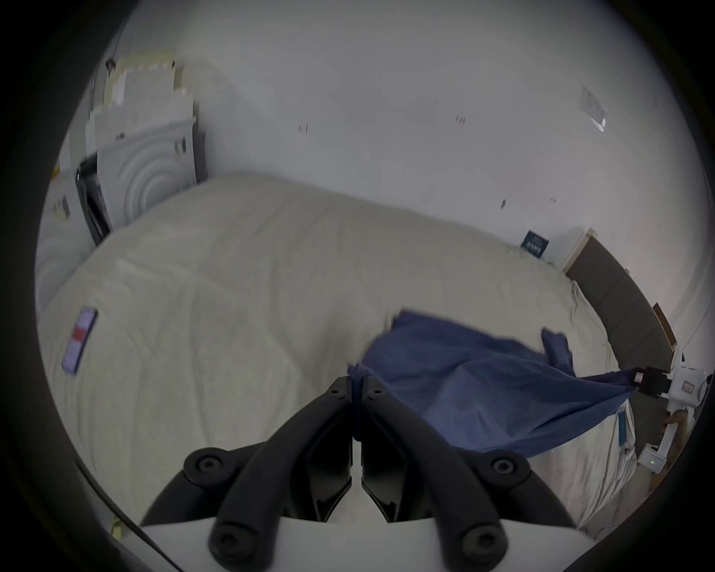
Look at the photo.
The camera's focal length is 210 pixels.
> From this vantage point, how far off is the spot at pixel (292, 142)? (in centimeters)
About 79.1 centimeters
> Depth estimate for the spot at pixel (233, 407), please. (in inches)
About 8.6 inches
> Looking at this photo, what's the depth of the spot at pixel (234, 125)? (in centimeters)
About 74.0 centimeters
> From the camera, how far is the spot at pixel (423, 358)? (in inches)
About 12.8 inches
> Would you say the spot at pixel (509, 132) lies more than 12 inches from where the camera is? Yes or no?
Yes
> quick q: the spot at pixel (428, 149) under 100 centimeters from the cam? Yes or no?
Yes
